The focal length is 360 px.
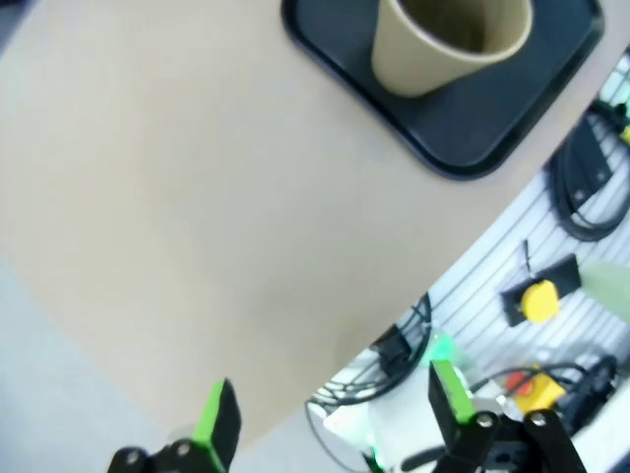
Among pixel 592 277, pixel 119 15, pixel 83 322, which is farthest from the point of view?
pixel 592 277

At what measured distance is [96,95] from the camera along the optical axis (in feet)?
1.02

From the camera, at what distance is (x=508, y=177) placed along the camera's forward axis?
0.32m

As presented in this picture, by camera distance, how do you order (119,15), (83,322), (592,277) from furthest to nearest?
(592,277)
(83,322)
(119,15)

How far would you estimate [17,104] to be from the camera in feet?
1.02

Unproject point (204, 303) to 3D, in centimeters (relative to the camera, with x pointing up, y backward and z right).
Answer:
(-6.2, -35.4, -11.2)

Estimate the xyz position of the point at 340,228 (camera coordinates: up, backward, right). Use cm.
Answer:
(1.3, -33.4, 2.5)

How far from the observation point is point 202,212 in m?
0.33

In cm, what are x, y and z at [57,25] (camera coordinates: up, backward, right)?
(26.1, -29.1, -30.7)

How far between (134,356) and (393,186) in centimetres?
34.3

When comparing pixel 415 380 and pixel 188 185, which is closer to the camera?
pixel 188 185

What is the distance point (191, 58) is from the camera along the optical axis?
0.995 ft

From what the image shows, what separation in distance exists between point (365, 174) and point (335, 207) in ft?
0.14

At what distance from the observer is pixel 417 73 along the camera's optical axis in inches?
8.22

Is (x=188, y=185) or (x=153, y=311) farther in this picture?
(x=153, y=311)

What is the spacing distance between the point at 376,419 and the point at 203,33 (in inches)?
20.81

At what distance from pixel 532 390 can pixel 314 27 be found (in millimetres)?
590

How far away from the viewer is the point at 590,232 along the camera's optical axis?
45.9 centimetres

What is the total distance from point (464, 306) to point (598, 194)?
11.95 inches

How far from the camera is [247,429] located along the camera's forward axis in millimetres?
386

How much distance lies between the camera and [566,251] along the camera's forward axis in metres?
0.48

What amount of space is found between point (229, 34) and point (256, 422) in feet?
1.37

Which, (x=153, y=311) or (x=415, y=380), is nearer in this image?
(x=153, y=311)
